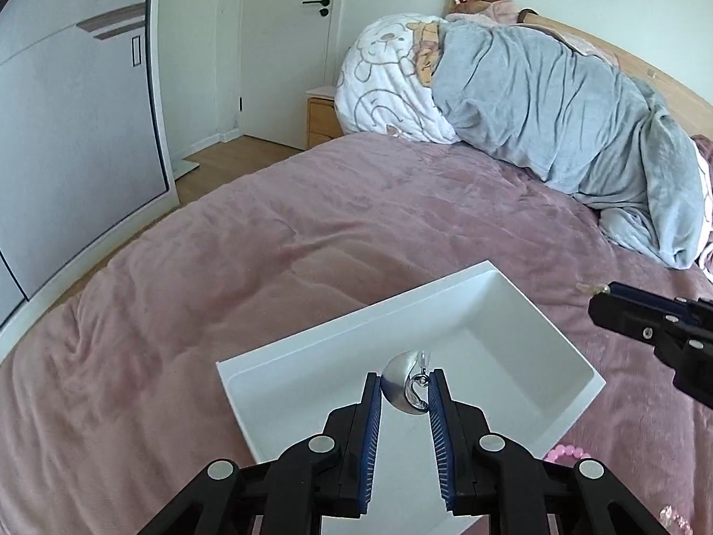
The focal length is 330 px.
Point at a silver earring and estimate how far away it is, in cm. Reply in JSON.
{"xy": [407, 389], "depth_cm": 11.3}
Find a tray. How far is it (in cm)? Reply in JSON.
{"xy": [503, 316], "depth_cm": 36.0}
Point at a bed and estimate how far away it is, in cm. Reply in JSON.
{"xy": [234, 279], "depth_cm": 37.2}
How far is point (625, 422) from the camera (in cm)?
32.6
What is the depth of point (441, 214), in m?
0.58
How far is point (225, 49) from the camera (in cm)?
151.1
